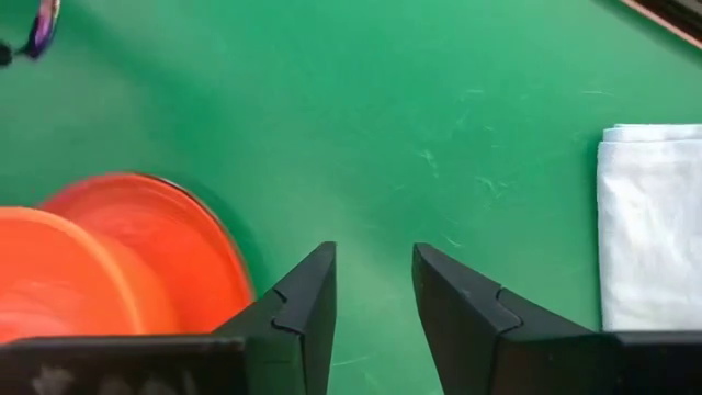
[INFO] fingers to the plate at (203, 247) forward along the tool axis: 17 centimeters
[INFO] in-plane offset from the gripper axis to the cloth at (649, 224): 20 centimeters to the right, 5 centimeters down
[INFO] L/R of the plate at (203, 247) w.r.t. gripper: left
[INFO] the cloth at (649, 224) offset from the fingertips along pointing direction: 13 centimeters
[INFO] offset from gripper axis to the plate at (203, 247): 13 centimeters to the left, 9 centimeters down
